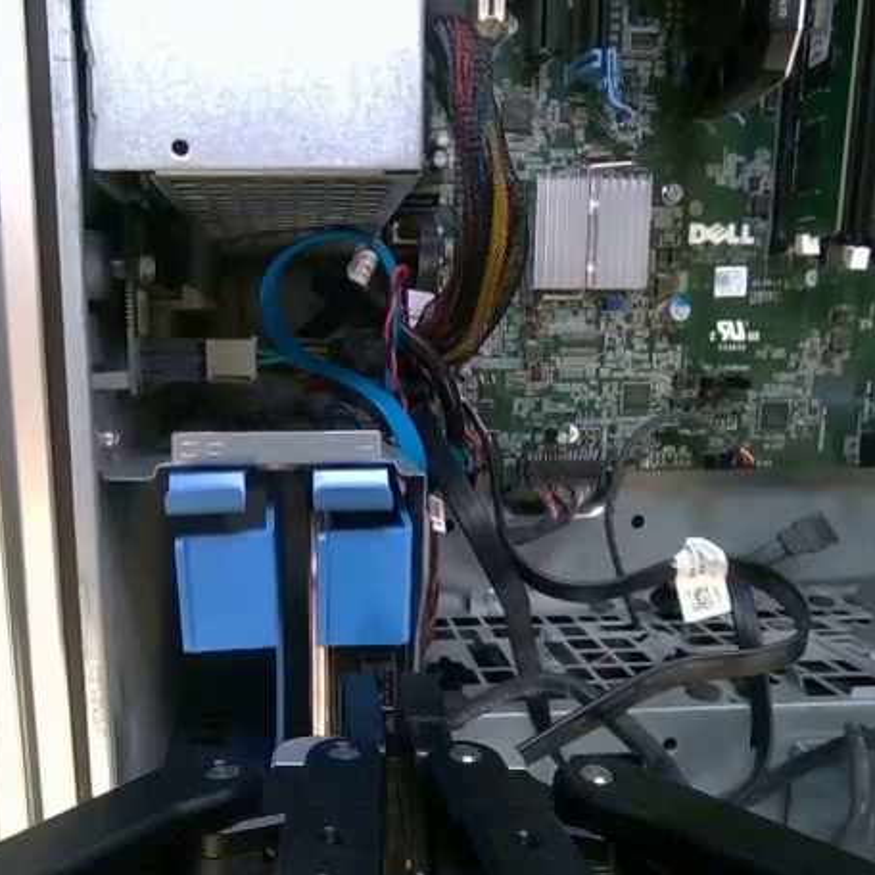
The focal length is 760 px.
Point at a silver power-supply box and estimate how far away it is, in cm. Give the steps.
Position in the image: (275, 116)
Edges: (93, 123), (423, 123)
Size in the image = 423 - 93 = 330 px
Real size ~ 6.1 cm
Depth = focal length * real size / size in the image = 760 * 6.1 / 330 = 14.0 cm
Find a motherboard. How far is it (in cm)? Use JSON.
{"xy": [781, 321], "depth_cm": 29.6}
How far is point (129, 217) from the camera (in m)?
0.166
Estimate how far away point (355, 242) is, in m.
0.207
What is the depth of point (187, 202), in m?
0.169
